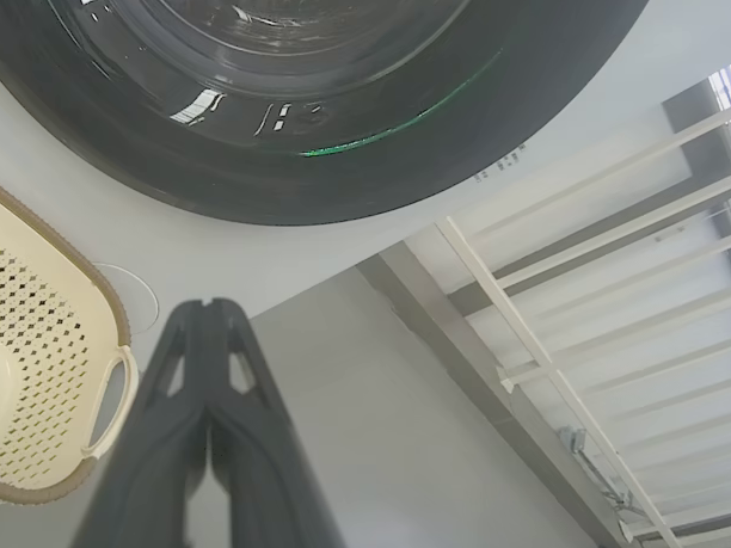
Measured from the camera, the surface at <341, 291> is 52.0 in away.
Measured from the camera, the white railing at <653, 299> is 66.9 in away.
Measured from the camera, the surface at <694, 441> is 79.5 in away.
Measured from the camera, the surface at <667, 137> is 56.1 in away.
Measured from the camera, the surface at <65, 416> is 17.8 in away.
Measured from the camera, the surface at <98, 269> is 21.1 in away.
